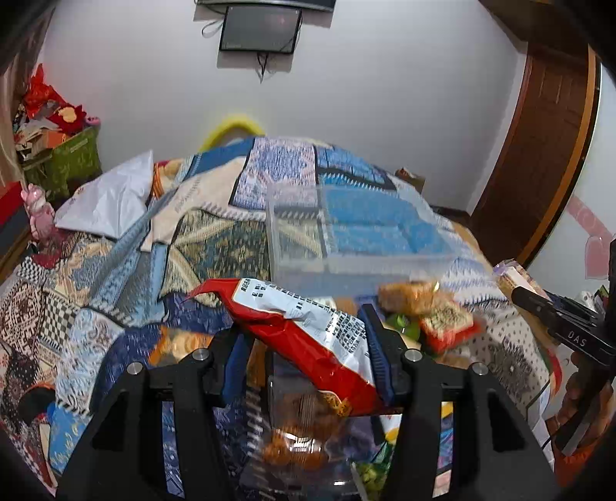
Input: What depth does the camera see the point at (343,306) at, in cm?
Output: 24.5 cm.
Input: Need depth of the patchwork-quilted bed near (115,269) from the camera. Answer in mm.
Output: Approximately 282 mm.
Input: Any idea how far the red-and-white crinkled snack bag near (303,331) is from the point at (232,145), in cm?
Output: 68.1 cm
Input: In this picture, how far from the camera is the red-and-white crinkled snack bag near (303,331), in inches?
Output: Depth: 3.5 in.
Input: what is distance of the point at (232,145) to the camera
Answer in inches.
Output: Roughly 25.0 in.
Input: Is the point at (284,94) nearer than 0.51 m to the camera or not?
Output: no
